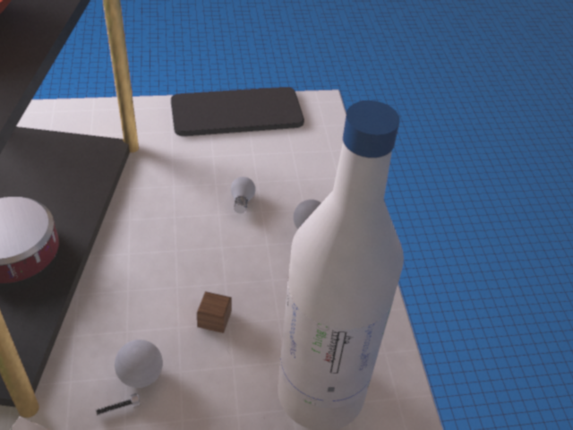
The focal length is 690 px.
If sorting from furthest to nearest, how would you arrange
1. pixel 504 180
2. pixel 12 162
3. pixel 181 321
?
pixel 504 180 → pixel 12 162 → pixel 181 321

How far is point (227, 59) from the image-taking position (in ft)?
7.43

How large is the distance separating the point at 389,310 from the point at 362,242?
0.08 metres

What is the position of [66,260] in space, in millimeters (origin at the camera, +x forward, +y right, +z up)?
(668, -210, -43)

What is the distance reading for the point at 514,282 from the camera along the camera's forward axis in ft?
5.55

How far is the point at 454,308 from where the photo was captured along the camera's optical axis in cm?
162.8

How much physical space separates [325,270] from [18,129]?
500 mm

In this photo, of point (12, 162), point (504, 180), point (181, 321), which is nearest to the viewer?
point (181, 321)

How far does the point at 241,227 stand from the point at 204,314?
0.439ft

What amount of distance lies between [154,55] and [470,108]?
1.02 meters

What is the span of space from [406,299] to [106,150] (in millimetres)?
1025

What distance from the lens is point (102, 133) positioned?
0.82 m

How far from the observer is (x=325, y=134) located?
838 millimetres

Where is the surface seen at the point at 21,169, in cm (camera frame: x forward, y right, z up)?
(74.9, -28.3, 4.8)

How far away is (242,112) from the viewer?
2.771 ft

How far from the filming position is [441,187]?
6.263 feet

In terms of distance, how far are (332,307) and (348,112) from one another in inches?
5.32

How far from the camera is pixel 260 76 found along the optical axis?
7.255ft

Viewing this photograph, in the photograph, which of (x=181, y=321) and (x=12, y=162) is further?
(x=12, y=162)

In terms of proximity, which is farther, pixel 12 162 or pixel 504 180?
pixel 504 180

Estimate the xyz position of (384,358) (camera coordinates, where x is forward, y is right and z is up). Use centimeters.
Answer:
(62.8, 8.9, -13.0)

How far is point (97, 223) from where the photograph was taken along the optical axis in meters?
0.70
